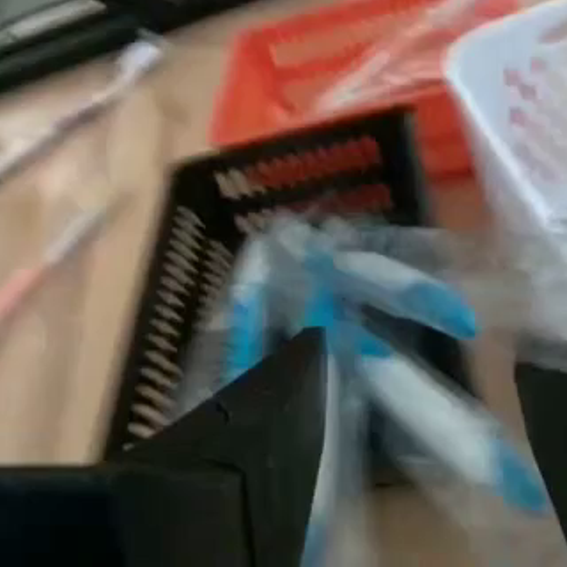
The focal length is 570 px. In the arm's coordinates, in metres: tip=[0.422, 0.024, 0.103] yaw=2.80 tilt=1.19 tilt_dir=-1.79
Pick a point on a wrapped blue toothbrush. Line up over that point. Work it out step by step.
Wrapped blue toothbrush: at (431, 300)
Where the gripper would land: (452, 430)
Offset right in the image ≈ -0.001 m
Offset up in the image ≈ 0.039 m
Image right, in the arm's axes = (cos(yaw), sin(yaw)) = (cos(2.80), sin(2.80)) = (-0.942, 0.335)
Image up, in the arm's axes = (-sin(yaw), cos(yaw)) = (-0.335, -0.942)
Move = offset right × image right + offset up × image up = -0.001 × (-0.942, 0.335) + 0.039 × (-0.335, -0.942) = (-0.012, -0.037) m
Goal = tip + move = (0.422, 0.024) + (-0.012, -0.037) = (0.410, -0.013) m
Length of the move = √((-0.012)² + (-0.037)²) = 0.039 m
Lined up before the move (within 0.02 m)? 0.039 ≥ 0.02, so no
